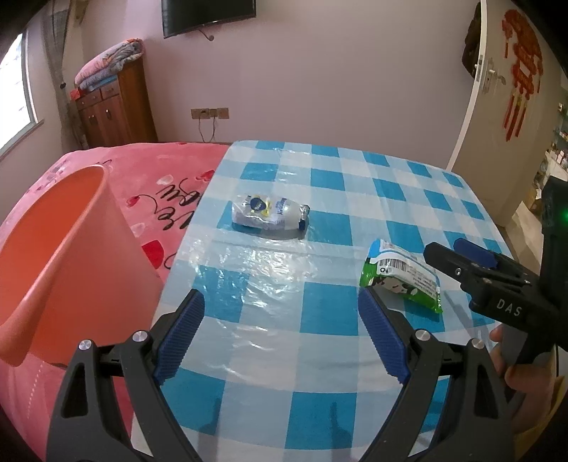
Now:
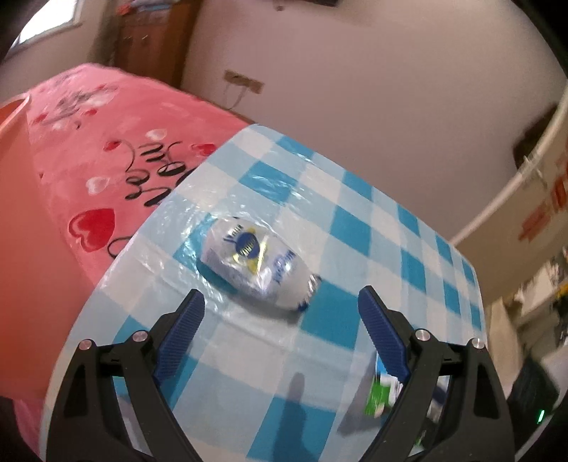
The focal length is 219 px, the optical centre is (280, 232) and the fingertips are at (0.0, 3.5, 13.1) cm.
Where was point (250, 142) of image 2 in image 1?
[238, 154]
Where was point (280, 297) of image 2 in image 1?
[286, 222]
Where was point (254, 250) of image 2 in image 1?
[262, 205]
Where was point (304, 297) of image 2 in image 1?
[300, 217]
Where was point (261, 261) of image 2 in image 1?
[268, 210]
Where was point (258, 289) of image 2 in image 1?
[271, 222]
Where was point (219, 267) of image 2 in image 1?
[245, 219]
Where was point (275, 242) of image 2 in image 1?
[274, 198]
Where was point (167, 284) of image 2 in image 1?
[218, 241]
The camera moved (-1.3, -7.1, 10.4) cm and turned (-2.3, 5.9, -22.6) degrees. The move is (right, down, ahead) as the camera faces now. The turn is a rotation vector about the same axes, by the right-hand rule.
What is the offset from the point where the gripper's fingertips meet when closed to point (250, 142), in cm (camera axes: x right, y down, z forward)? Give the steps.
In image 1: (238, 154)
Lens distortion: too large to triangulate
Depth: about 28.6 cm
Right of the camera: about -4.2 cm
Down from the camera: about -12.6 cm
From the fingertips = (right, down, depth) - fingertips = (-4.2, -12.6, 28.6) - (0.0, 3.5, 13.1) = (-4.2, -16.1, 15.5) cm
Is that point where the fingertips would close? no
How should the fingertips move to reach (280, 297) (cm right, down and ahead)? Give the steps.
In image 1: (286, 222)
Lens distortion: small
Without the rotation = (286, 222) rotated by (2.3, -5.9, 22.6) degrees = (269, 212)
Disparity in y = 212 - 297 = -85 px
Pixels from centre = 212 - 232 = -20 px
Depth = (focal length * move down - pixels from centre * move ahead) / disparity = (219 * (-7.1) - (-20) * 10.4) / (-85) = (-1554.9 - (-208)) / (-85) = -1346.9 / (-85) = 15.8 cm
Right of the camera: about 0.0 cm
Down from the camera: about 4.9 cm
From the fingertips = (right, down, depth) - fingertips = (0.0, 4.9, 15.8) - (0.0, 3.5, 13.1) = (0.0, 1.4, 2.7) cm
Is that point where the fingertips would close? no
